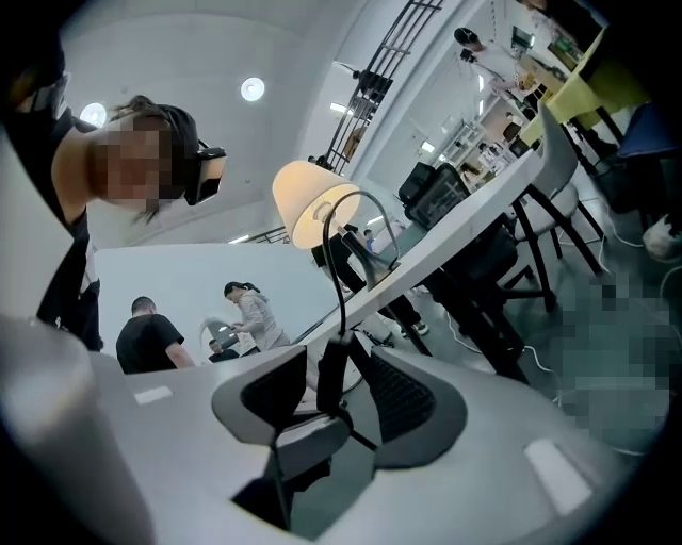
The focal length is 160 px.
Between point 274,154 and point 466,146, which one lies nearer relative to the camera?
point 466,146

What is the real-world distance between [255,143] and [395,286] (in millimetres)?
5289

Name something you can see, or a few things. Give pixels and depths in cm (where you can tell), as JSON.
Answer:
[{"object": "switch", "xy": [327, 375], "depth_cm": 10.4}, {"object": "cord", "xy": [341, 307]}]

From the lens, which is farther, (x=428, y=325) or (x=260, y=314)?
(x=428, y=325)

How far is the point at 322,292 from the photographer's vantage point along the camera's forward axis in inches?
99.62

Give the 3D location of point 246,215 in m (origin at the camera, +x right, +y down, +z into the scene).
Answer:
(-3.270, -2.014, 5.200)

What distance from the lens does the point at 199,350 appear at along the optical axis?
142.4 centimetres

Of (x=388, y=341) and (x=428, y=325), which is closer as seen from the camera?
(x=428, y=325)

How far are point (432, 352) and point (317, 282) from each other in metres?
1.90

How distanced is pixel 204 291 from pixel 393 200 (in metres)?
3.44

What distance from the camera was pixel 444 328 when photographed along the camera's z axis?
3.907ft

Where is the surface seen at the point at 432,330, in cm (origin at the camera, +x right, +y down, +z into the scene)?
(87.1, 54.7, 133.0)

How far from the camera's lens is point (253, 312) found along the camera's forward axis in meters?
1.20

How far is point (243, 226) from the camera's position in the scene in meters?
5.40

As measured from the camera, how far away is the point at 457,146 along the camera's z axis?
1.87m

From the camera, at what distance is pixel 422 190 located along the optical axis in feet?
3.46

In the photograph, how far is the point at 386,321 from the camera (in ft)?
6.93

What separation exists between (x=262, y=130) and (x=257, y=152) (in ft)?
2.18
